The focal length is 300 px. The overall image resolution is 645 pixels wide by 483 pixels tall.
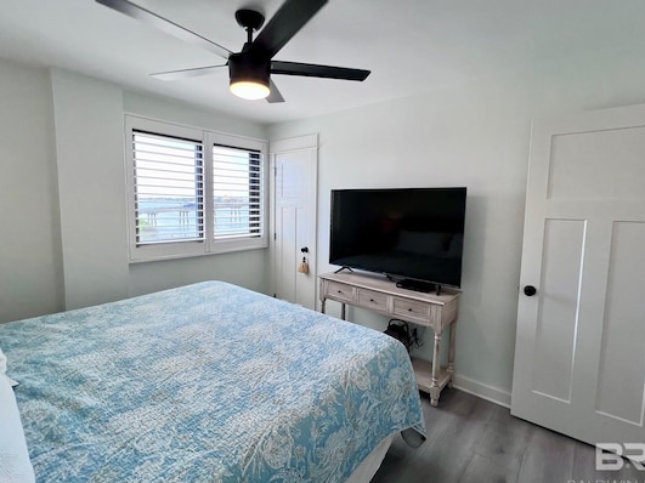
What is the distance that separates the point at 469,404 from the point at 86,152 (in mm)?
3646

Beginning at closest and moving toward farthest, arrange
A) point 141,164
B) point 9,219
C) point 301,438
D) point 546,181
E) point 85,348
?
point 301,438 < point 85,348 < point 546,181 < point 9,219 < point 141,164

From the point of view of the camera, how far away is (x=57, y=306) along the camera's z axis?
103 inches

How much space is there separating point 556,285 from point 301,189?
2558 mm

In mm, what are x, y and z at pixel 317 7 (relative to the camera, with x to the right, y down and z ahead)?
(-18, -899, 1142)

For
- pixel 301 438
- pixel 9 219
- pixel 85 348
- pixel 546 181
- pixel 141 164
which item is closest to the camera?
pixel 301 438

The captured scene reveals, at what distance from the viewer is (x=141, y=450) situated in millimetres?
978

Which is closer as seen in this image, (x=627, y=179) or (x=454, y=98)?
(x=627, y=179)

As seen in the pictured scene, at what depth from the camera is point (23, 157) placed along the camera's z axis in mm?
2358

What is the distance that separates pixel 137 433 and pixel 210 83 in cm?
245

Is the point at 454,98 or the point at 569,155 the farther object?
the point at 454,98

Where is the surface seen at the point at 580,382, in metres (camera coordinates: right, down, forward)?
(1.66, 0.90, 1.94)

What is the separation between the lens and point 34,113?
2380 millimetres

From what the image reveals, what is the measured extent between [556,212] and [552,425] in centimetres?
143

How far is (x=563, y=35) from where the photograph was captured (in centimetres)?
167

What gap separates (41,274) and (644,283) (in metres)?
4.19

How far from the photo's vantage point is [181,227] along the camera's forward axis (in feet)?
10.5

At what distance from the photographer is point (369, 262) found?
280 centimetres

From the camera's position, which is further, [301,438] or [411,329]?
[411,329]

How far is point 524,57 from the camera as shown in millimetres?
1936

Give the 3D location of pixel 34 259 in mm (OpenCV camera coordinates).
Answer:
(-2269, 132, 2472)

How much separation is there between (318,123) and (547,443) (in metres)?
3.30

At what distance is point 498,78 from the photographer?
2202mm
